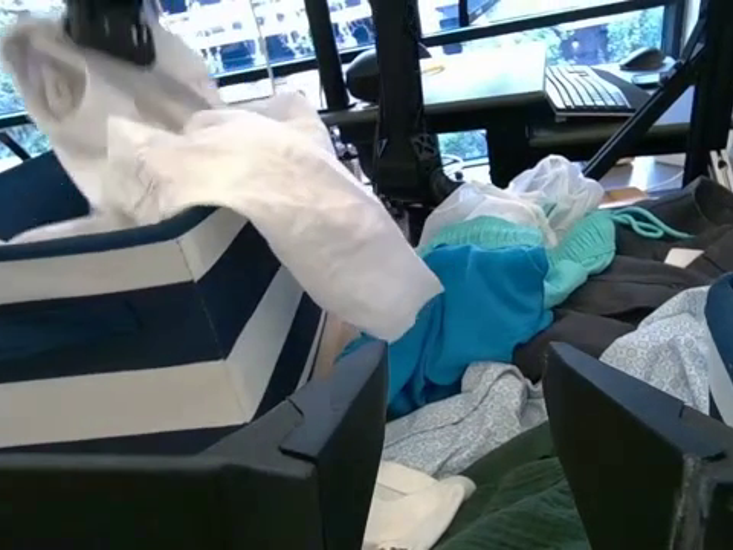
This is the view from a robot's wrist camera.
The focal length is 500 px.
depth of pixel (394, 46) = 0.575 metres
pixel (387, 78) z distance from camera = 0.597 metres
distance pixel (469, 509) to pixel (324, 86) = 0.895 metres
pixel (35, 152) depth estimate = 2.385 metres
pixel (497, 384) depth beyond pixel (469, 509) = 0.088 metres
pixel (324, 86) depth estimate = 1.015 metres
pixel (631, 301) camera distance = 0.440 metres
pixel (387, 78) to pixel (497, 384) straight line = 0.390 metres
